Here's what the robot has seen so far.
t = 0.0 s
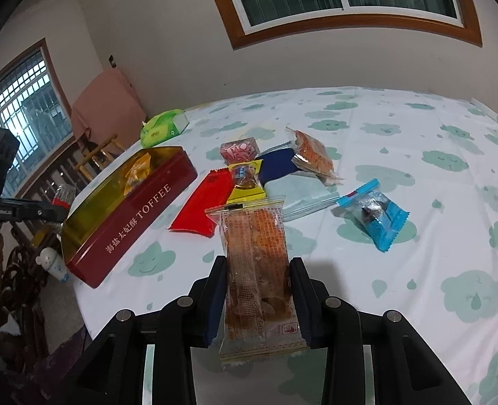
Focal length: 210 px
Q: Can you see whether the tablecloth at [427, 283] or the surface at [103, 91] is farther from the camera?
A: The surface at [103, 91]
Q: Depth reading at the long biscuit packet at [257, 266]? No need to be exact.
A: 5 inches
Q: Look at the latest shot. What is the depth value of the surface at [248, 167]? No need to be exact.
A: 9 inches
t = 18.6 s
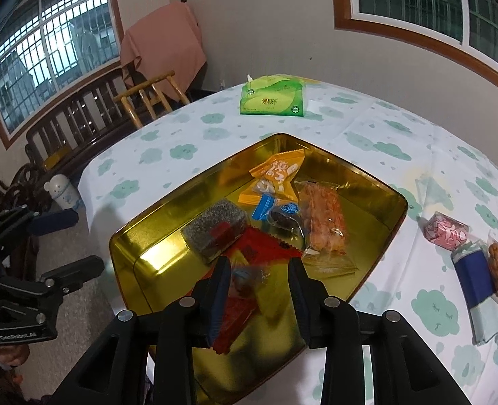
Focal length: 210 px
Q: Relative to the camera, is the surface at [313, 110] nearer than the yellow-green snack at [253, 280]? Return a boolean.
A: False
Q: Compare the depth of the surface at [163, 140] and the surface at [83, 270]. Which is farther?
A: The surface at [163, 140]
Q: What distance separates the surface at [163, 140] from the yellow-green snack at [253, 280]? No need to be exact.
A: 14 inches
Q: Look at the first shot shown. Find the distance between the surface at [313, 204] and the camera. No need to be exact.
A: 7 inches
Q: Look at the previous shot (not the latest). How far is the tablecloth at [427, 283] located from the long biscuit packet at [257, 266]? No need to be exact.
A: 5 inches
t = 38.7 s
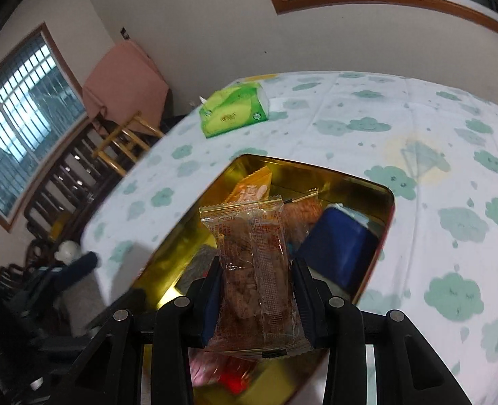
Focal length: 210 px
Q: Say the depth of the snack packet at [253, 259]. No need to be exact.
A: 4 inches
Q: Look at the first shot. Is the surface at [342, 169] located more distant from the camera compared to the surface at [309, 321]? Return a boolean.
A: True
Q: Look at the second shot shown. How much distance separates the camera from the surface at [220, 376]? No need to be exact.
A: 5 inches
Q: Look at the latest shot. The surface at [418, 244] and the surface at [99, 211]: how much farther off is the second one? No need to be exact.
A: 11 inches
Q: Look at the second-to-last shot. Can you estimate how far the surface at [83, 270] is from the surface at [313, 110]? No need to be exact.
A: 18 inches
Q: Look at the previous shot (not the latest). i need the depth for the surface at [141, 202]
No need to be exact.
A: 11 inches
